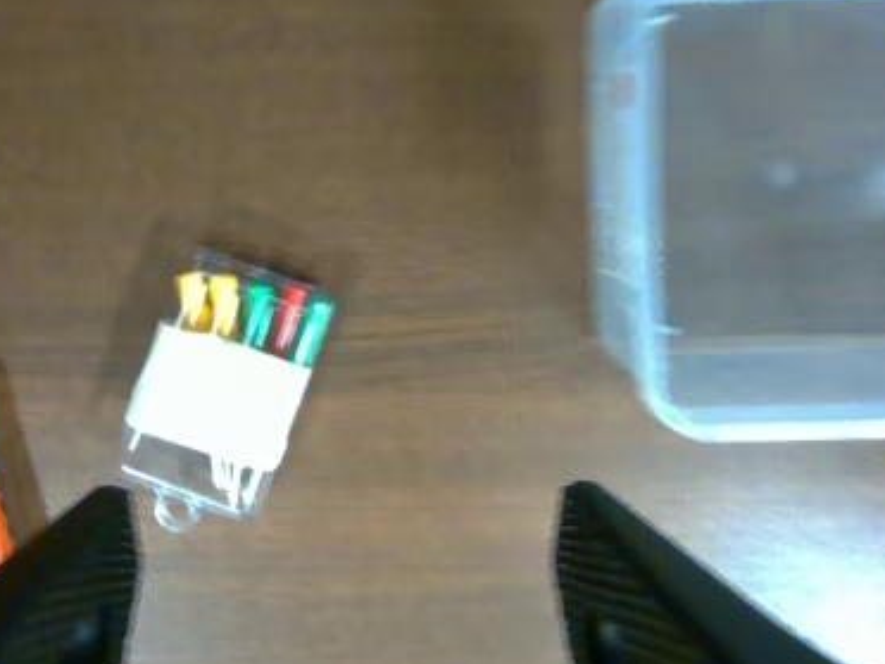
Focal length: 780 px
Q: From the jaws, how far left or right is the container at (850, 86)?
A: Probably 9.0 inches to the right.
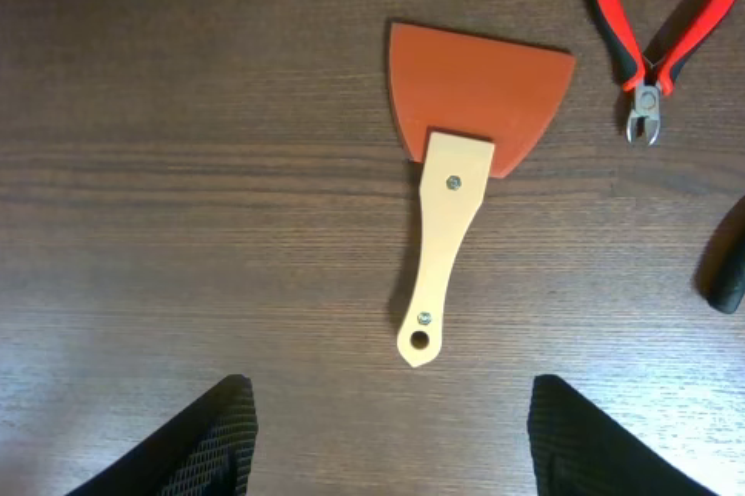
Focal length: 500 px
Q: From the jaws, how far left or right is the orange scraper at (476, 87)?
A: Probably 1.9 inches to the right.
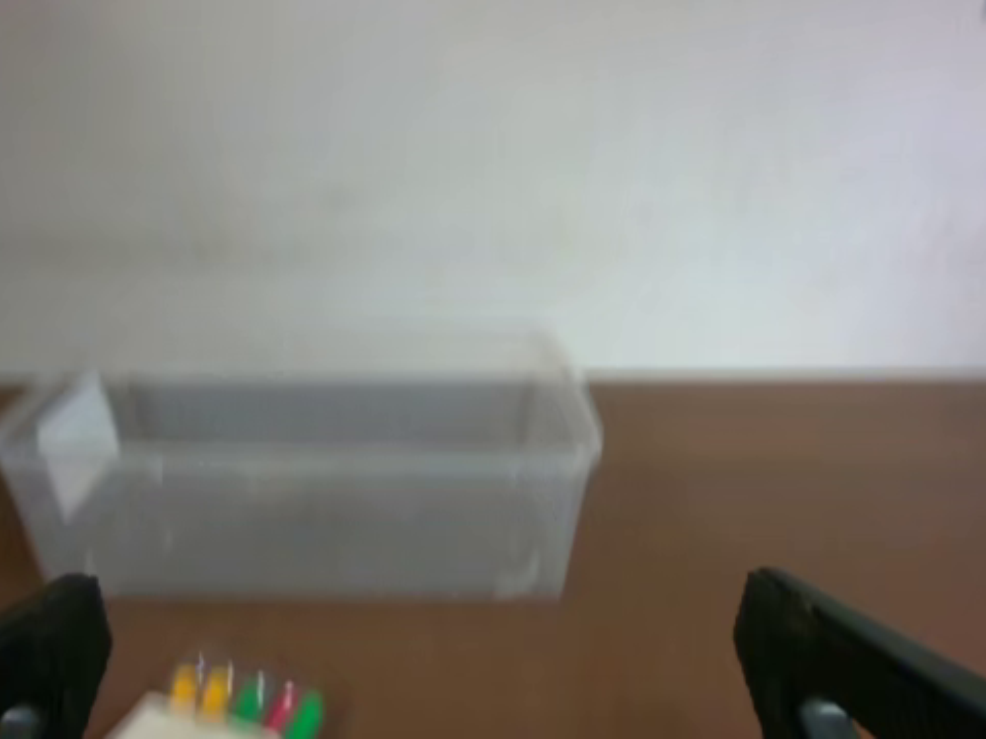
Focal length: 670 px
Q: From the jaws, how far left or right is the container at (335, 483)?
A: Probably 1.8 inches to the left.
